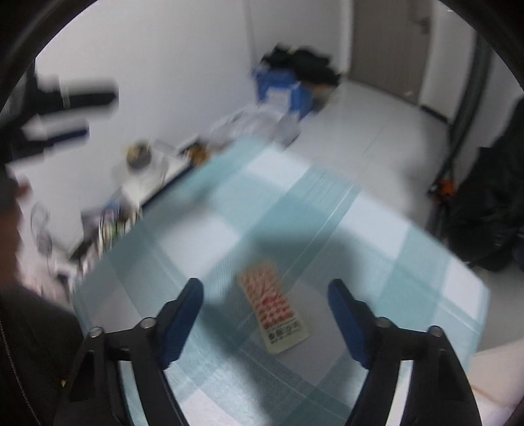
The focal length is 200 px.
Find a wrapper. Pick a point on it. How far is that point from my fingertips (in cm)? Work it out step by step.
Where the fingertips would meet: at (267, 281), depth ≈ 12.9 cm
Wrapper: at (272, 313), depth ≈ 15.2 cm
Ahead = object depth - fingertip depth = 15.2 - 12.9 = 2.3 cm
Right of the fingertips ≈ 0.4 cm
Down from the fingertips ≈ 3.3 cm
Distance = sqrt(ahead^2 + right^2 + down^2) = sqrt(2.3^2 + 0.4^2 + 3.3^2) = 4.0 cm
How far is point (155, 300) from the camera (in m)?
0.17
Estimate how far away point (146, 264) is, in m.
0.19
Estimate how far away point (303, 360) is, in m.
0.13
